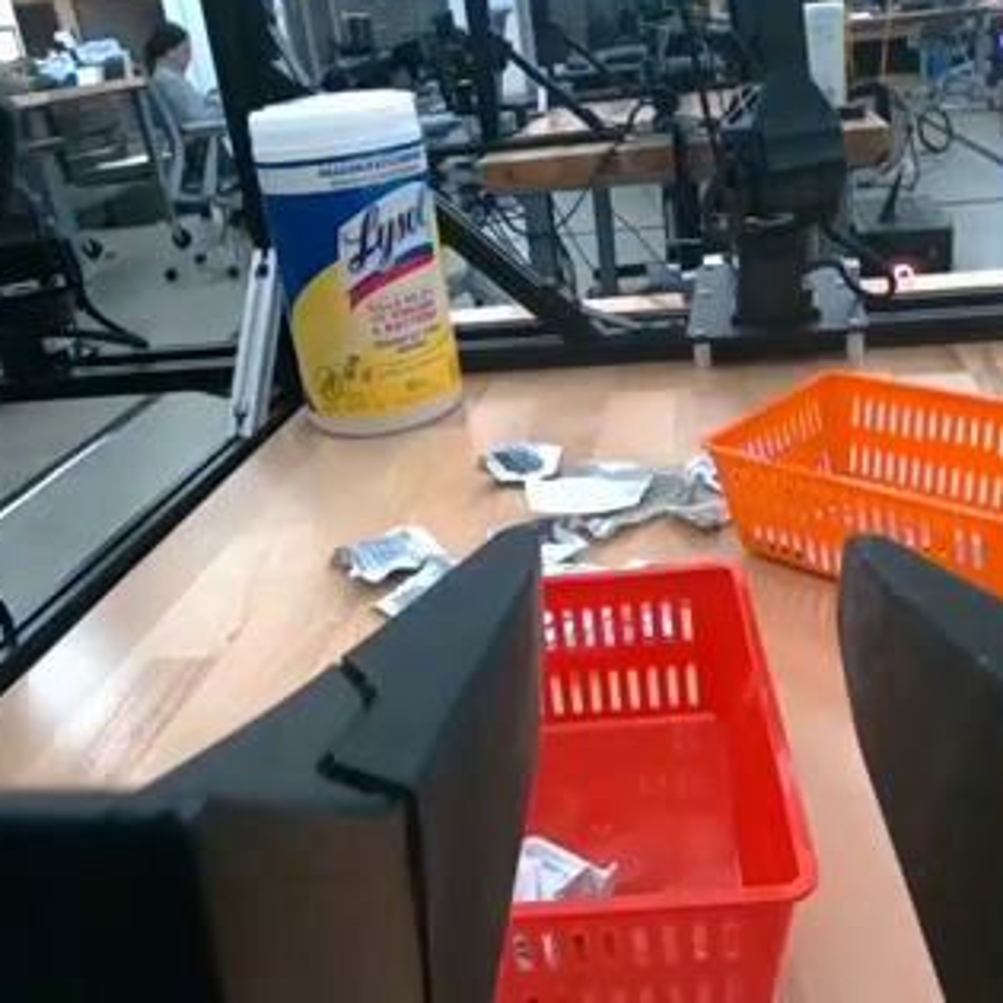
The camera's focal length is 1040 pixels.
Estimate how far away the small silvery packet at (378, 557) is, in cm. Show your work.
Actual size ≈ 4.9 cm
Edges: (346, 569), (433, 539)
Size in pixels = √((433 − 346)² + (569 − 539)²) = 92 px
Distance = focal length × actual size ÷ size in pixels = 1040 × 4.9 ÷ 92 = 55.4 cm
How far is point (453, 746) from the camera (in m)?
0.069
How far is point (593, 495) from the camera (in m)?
0.616
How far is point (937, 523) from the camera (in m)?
0.426
